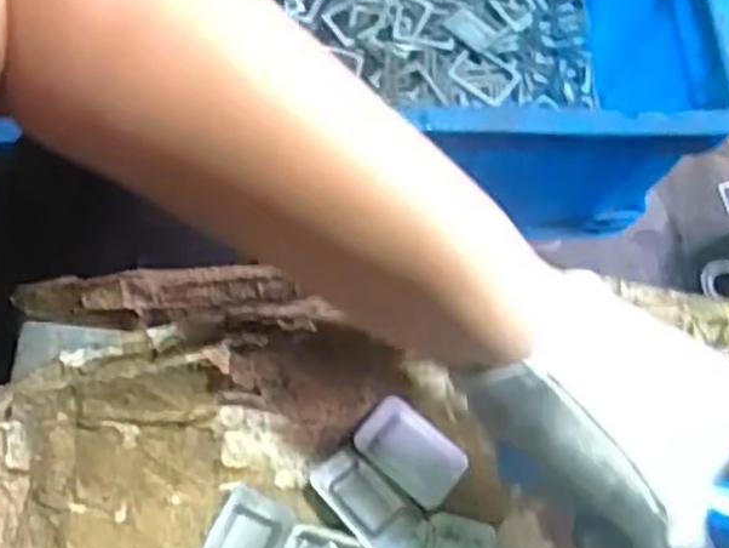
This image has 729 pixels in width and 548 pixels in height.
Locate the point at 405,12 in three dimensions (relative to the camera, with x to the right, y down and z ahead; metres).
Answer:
(0.031, -0.202, 0.682)

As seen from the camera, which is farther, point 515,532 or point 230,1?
point 515,532

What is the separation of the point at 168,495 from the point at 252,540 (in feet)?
0.116

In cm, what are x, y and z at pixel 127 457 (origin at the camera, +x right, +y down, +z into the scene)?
(-8.9, 6.9, 31.6)

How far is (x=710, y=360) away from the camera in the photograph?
0.843 ft

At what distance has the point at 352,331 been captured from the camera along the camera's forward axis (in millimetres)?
333

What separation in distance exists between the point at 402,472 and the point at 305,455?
0.038 metres

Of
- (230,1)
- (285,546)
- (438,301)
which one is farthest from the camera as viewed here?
(285,546)

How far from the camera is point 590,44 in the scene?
68.9 cm

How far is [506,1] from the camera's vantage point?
2.264 ft

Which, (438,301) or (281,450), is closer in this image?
(438,301)

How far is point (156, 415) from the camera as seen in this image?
1.046ft

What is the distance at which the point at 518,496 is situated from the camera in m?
0.323

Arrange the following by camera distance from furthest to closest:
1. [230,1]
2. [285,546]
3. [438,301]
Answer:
[285,546]
[230,1]
[438,301]

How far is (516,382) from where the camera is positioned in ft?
0.784

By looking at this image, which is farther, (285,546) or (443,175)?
(285,546)

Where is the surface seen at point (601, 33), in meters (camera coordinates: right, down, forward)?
(0.183, -0.186, 0.683)

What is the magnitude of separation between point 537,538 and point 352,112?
0.172 meters

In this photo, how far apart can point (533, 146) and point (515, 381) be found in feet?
1.031

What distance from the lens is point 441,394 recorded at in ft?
1.105

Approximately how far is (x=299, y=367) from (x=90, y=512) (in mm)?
94

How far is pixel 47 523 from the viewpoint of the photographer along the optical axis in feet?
1.005
